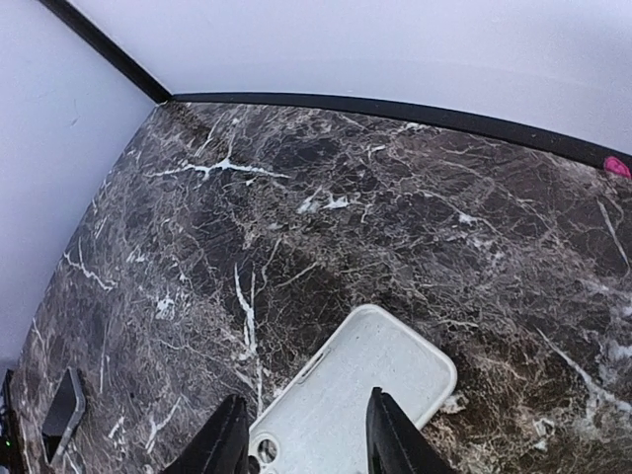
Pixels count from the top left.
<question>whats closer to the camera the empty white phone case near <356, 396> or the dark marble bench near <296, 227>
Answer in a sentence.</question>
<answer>The empty white phone case near <356, 396> and the dark marble bench near <296, 227> differ in depth, and the closer of them is the empty white phone case.</answer>
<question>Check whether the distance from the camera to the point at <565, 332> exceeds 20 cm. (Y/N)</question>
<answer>N.</answer>
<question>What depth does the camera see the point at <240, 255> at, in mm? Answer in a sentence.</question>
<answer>The point at <240, 255> sits 279 mm from the camera.</answer>
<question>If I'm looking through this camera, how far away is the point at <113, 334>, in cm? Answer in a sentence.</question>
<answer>Measured from the camera, the point at <113, 334> is 33.3 cm away.</answer>
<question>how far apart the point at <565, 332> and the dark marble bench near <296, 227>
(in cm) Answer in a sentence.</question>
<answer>A straight line from the point at <565, 332> to the dark marble bench near <296, 227> would be 19.8 cm long.</answer>
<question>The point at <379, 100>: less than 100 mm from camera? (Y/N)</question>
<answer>N.</answer>
